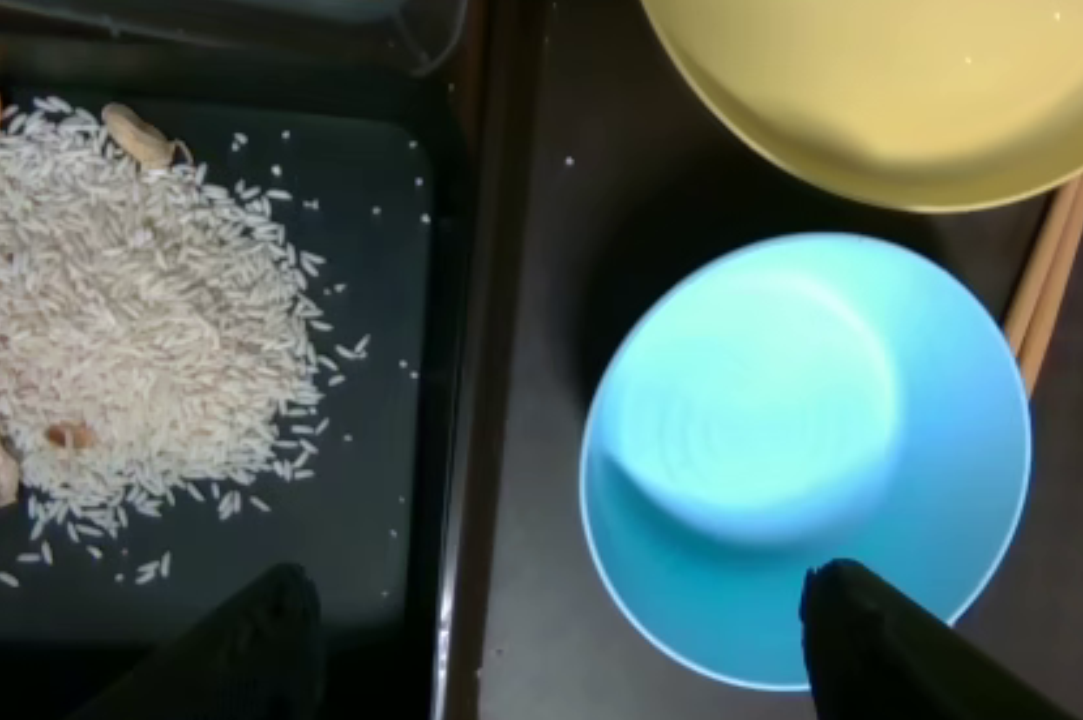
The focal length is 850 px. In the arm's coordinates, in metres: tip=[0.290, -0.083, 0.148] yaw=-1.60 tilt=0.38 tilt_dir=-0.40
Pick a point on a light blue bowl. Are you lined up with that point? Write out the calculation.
Light blue bowl: at (807, 426)
Spot straight below the gripper: (479, 367)
Offset right in the picture: about 0.101 m
Offset up in the picture: about -0.020 m
Picture right, in the arm's axes = (cos(yaw), sin(yaw)) = (cos(-1.60), sin(-1.60)) = (-0.029, -1.000)
Picture up, in the arm's axes = (-sin(yaw), cos(yaw)) = (1.000, -0.029)
Move = offset right * picture right + offset up * picture up = 0.101 * (-0.029, -1.000) + (-0.020) * (1.000, -0.029) = (-0.023, -0.100) m
Target = tip + move = (0.290, -0.083) + (-0.023, -0.100) = (0.267, -0.183) m
Length of the move = sqrt((-0.023)^2 + (-0.100)^2) = 0.103 m
Lined up (within 0.02 m)? 0.103 >= 0.02, so no
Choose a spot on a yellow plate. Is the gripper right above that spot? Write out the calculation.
Yellow plate: at (935, 1)
Spot straight below the gripper: (479, 367)
Offset right in the picture: about 0.134 m
Offset up in the picture: about 0.108 m
Picture right, in the arm's axes = (cos(yaw), sin(yaw)) = (cos(-1.60), sin(-1.60)) = (-0.029, -1.000)
Picture up, in the arm's axes = (-sin(yaw), cos(yaw)) = (1.000, -0.029)
Move = offset right * picture right + offset up * picture up = 0.134 * (-0.029, -1.000) + 0.108 * (1.000, -0.029) = (0.104, -0.137) m
Target = tip + move = (0.290, -0.083) + (0.104, -0.137) = (0.394, -0.220) m
Length of the move = sqrt(0.104^2 + (-0.137)^2) = 0.172 m
Lined up (within 0.02 m)? 0.172 >= 0.02, so no
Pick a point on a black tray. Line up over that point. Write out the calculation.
Black tray: at (9, 653)
Spot straight below the gripper: (479, 367)
Offset right in the picture: about -0.135 m
Offset up in the picture: about -0.082 m
Picture right, in the arm's axes = (cos(yaw), sin(yaw)) = (cos(-1.60), sin(-1.60)) = (-0.029, -1.000)
Picture up, in the arm's axes = (-sin(yaw), cos(yaw)) = (1.000, -0.029)
Move = offset right * picture right + offset up * picture up = -0.135 * (-0.029, -1.000) + (-0.082) * (1.000, -0.029) = (-0.078, 0.137) m
Target = tip + move = (0.290, -0.083) + (-0.078, 0.137) = (0.212, 0.054) m
Length of the move = sqrt((-0.078)^2 + 0.137^2) = 0.158 m
Lined up already (within 0.02 m)? 0.158 >= 0.02, so no
